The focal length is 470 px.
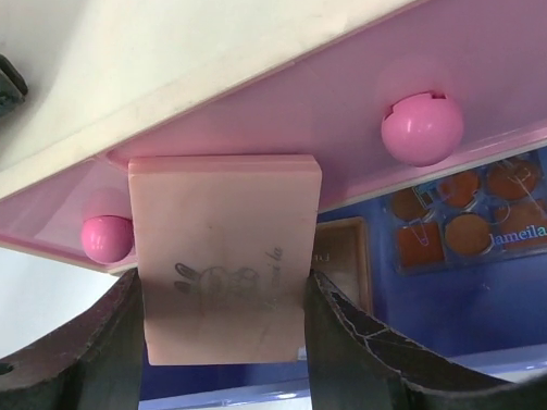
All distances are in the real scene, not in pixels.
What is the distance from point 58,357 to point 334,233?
188 mm

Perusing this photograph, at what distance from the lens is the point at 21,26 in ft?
0.55

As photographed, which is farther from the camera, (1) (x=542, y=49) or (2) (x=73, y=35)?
(2) (x=73, y=35)

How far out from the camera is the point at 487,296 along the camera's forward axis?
8.47 inches

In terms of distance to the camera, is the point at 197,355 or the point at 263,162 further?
the point at 197,355

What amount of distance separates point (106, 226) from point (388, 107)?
102 millimetres

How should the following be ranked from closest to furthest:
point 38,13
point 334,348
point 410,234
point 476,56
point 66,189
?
point 334,348 → point 476,56 → point 66,189 → point 38,13 → point 410,234

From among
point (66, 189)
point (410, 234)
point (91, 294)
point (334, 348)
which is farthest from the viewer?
point (91, 294)

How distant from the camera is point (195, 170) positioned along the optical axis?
0.399ft

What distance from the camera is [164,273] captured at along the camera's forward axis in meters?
0.13

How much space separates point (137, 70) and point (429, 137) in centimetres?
7.8

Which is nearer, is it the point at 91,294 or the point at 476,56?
the point at 476,56

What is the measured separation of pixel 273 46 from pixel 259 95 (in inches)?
0.47

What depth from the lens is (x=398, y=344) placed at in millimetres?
89

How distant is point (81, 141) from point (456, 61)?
9.5 centimetres

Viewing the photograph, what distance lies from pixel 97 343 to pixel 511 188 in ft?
0.64

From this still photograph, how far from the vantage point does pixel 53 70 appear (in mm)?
145

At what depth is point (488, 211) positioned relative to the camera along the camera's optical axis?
220 millimetres

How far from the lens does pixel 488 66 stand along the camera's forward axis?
4.61 inches

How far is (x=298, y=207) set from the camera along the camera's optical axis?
0.13 meters

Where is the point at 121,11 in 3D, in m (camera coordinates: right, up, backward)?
(-0.045, 0.057, -0.137)

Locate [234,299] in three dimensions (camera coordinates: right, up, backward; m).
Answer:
(-0.012, -0.029, -0.140)

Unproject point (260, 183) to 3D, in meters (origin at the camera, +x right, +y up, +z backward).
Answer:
(-0.004, 0.006, -0.124)
